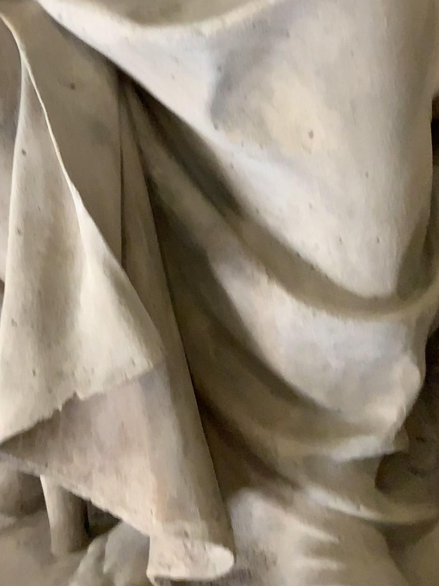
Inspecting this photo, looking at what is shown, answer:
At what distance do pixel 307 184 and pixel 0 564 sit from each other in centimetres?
96

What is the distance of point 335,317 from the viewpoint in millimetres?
1139

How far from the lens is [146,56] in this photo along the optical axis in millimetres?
1051

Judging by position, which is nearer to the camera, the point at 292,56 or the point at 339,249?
the point at 292,56

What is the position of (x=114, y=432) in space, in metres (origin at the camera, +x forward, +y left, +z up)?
(1.15, 0.16, -0.21)

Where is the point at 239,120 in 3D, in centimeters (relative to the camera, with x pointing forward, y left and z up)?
(107, -3, 24)

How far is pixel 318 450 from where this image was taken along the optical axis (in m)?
1.25

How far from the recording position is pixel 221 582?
132 centimetres

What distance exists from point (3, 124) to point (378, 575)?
0.91 meters

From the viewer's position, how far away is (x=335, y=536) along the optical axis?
124 centimetres

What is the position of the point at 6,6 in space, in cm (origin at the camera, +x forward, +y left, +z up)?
(117, 33, 45)

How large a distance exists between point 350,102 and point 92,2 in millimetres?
397

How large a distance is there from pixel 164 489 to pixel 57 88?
1.98 ft

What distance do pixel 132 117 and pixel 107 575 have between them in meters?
0.76

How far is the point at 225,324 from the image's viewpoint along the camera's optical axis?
1236 mm

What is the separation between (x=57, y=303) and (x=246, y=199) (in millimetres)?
323

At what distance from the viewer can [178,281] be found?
126 centimetres

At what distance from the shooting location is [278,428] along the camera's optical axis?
127 cm

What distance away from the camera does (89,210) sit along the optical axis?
3.52 feet
